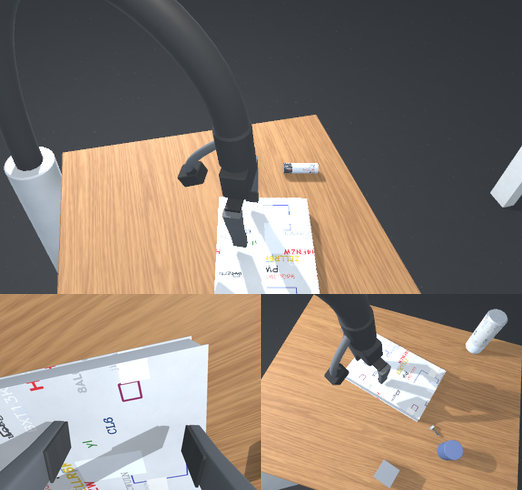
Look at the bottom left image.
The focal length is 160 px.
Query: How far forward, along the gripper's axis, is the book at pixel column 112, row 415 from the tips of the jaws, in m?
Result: 0.011m
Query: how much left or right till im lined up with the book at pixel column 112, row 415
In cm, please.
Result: 1.1cm to the left
